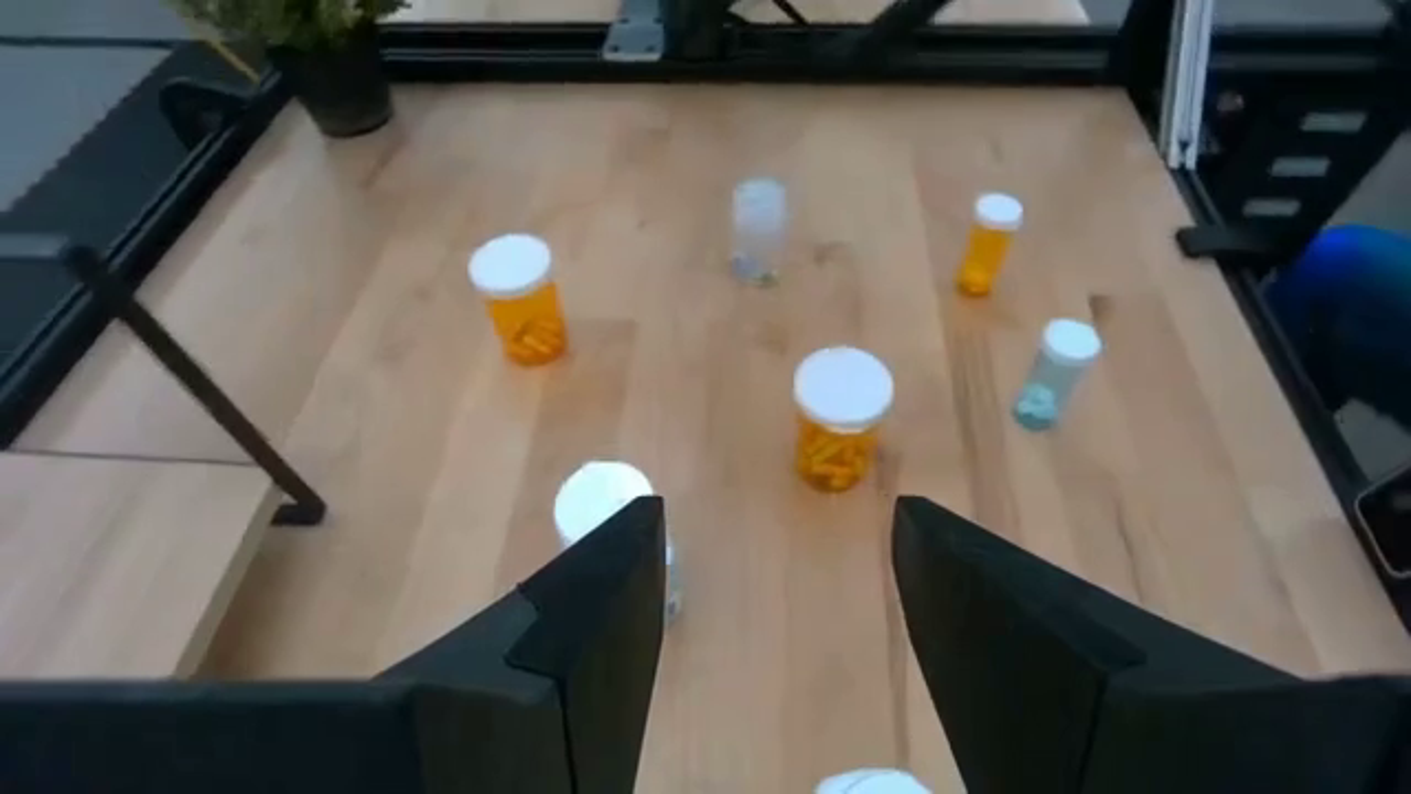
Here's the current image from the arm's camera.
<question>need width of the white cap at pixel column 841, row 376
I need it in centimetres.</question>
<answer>My estimate is 4.4 centimetres.</answer>
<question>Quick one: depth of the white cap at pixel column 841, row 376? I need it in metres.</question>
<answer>Around 0.333 metres.</answer>
